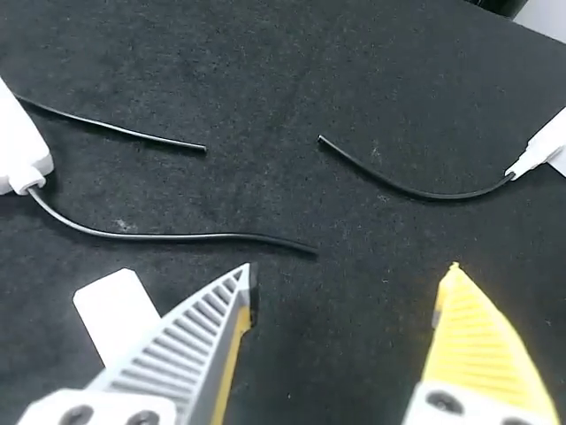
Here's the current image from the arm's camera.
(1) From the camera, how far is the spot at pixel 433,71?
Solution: Approx. 28.6 centimeters
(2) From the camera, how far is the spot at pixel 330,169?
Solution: Approx. 22.4 centimeters
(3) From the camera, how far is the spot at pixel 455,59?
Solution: Approx. 29.8 centimeters
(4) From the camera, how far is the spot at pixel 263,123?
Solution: Approx. 23.1 centimeters
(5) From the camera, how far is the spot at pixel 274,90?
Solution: Approx. 24.5 centimeters
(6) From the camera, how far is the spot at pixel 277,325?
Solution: Approx. 17.6 centimeters
